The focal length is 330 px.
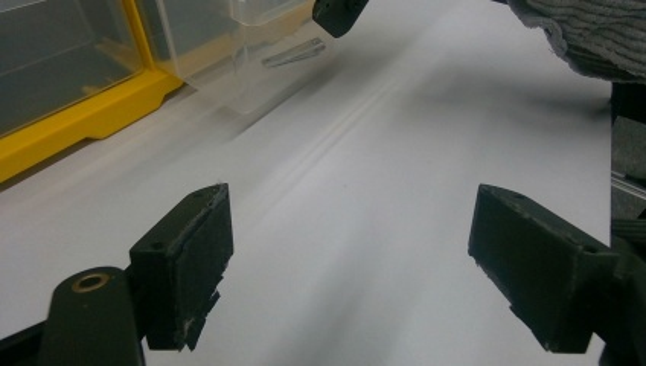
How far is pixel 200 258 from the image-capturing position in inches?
3.00

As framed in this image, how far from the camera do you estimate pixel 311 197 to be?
22.2 centimetres

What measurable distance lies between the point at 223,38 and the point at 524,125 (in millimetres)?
262

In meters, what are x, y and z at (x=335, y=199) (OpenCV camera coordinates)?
(0.010, 0.011, 0.222)

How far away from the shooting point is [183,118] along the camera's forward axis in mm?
263

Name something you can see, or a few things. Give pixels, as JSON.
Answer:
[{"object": "clear drawer", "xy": [252, 52]}]

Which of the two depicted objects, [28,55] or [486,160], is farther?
[486,160]

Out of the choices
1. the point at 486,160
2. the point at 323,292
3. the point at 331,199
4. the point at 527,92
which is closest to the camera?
the point at 323,292

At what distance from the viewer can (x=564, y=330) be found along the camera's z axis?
6.8 centimetres

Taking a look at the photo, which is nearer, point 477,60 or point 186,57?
point 186,57

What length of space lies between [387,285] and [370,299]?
0.013 metres

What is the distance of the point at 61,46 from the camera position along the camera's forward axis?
0.204 meters

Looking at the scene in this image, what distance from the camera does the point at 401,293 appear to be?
18.2 cm

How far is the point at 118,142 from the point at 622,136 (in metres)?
2.116

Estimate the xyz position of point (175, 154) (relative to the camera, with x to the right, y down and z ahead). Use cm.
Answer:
(-10.4, -2.0, 23.6)

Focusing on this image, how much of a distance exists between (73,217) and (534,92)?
40.6cm

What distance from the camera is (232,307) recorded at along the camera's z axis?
0.170 m

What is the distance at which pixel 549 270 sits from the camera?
0.228ft
